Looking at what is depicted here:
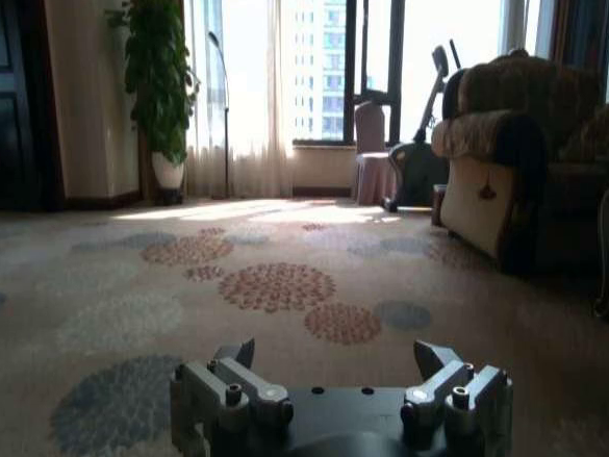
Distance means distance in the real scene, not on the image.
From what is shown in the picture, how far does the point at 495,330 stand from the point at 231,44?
3740 millimetres

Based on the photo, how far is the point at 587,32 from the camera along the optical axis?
362.5 centimetres

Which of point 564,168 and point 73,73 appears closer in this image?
point 564,168

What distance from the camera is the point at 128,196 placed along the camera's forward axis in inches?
143.11

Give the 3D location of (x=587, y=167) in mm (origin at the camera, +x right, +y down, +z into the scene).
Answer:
(1603, -260, 1837)

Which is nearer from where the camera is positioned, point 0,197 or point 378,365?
point 378,365

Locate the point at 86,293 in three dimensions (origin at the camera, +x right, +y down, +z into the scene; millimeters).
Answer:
(-992, 222, 1570)

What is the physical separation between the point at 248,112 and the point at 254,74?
0.348m

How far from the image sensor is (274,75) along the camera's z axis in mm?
4071

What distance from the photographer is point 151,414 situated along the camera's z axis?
0.885 m

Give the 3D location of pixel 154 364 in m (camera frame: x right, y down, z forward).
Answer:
(-0.474, 0.324, 1.079)

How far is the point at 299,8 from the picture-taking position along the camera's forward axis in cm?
416.5

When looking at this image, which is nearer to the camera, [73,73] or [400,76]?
[73,73]

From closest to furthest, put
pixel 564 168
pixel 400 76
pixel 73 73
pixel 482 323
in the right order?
pixel 482 323 → pixel 564 168 → pixel 73 73 → pixel 400 76

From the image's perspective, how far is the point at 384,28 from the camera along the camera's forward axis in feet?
13.833

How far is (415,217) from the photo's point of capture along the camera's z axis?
10.474 ft

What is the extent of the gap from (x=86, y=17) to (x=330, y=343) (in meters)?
3.332

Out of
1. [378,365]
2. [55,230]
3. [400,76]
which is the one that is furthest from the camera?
[400,76]

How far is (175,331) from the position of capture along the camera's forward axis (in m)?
1.265

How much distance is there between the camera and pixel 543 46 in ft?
12.867

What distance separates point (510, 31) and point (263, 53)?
117.63 inches

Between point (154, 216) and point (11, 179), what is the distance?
1386 mm

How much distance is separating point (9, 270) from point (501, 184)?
268.4cm
